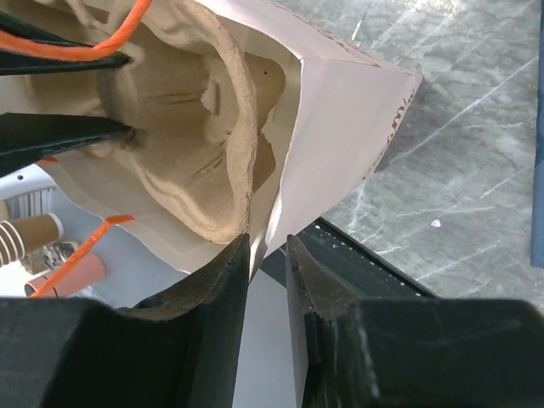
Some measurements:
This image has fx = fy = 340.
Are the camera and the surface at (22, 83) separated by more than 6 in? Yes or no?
Yes.
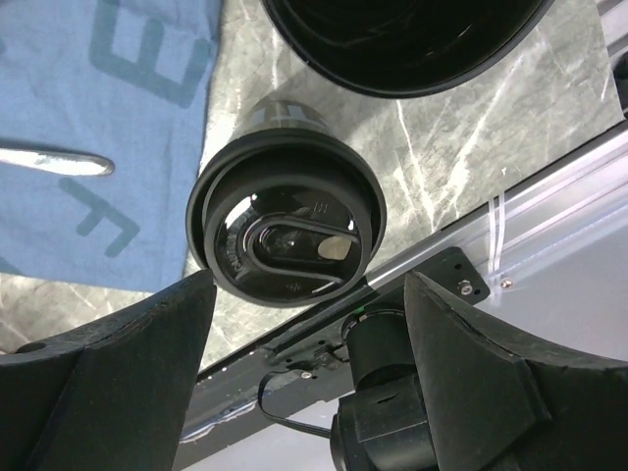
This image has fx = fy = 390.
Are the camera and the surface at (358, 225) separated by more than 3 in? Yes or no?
Yes.
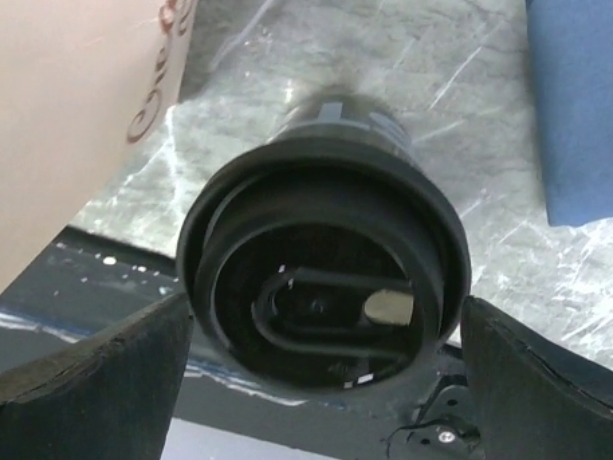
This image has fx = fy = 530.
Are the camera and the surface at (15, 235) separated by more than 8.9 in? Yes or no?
No.
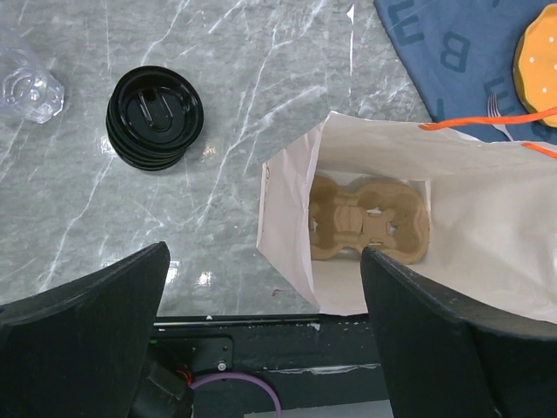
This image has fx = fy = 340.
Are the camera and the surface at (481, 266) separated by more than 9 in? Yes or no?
Yes.
